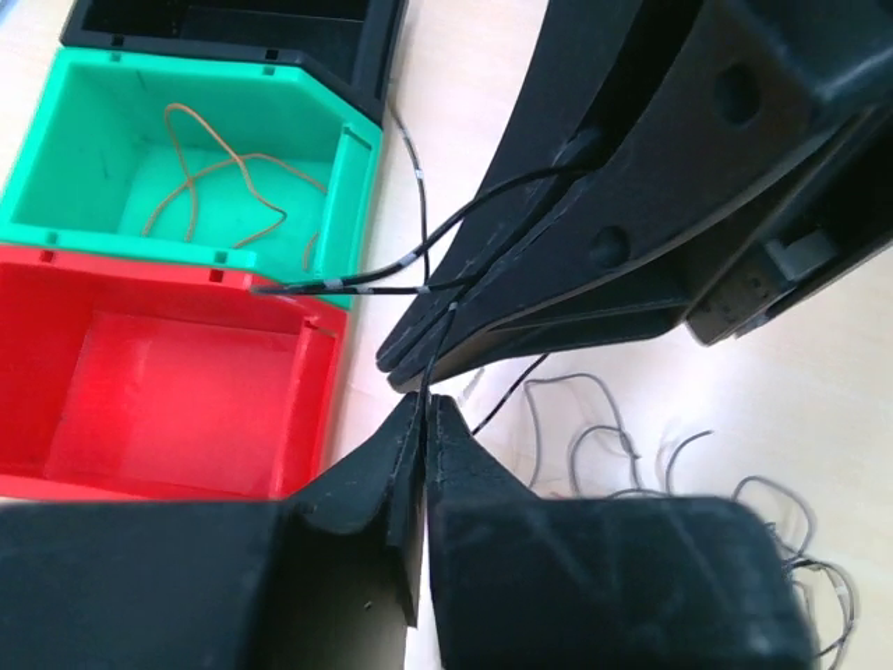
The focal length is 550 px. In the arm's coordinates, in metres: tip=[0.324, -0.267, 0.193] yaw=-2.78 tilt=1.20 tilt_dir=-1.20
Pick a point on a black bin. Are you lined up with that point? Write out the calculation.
Black bin: at (342, 41)
Where the gripper would land if lowered vertically: (429, 402)
Gap right in the picture ≈ -0.077 m
Gap up in the picture ≈ 0.299 m
Picture right, in the arm's axes = (cos(yaw), sin(yaw)) = (cos(-2.78), sin(-2.78)) = (-0.935, -0.354)
Picture up, in the arm's axes = (-sin(yaw), cos(yaw)) = (0.354, -0.935)
Move = gap right × picture right + gap up × picture up = -0.077 × (-0.935, -0.354) + 0.299 × (0.354, -0.935) = (0.178, -0.252) m
Target = tip + move = (0.324, -0.267) + (0.178, -0.252) = (0.502, -0.519) m
Length of the move = √(0.178² + (-0.252)²) = 0.309 m
Lined up (within 0.02 m)? 0.309 ≥ 0.02, so no
